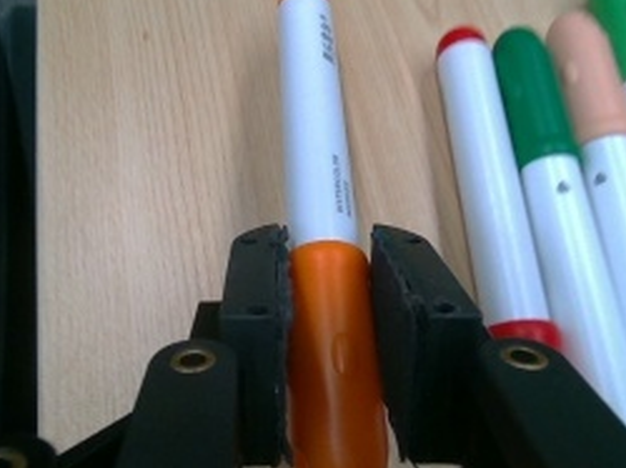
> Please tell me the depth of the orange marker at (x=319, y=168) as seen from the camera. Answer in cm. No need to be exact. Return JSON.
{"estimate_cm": 11}
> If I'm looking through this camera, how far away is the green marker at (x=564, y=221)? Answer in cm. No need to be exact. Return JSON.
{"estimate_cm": 13}
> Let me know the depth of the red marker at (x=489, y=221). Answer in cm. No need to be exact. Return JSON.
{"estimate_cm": 13}
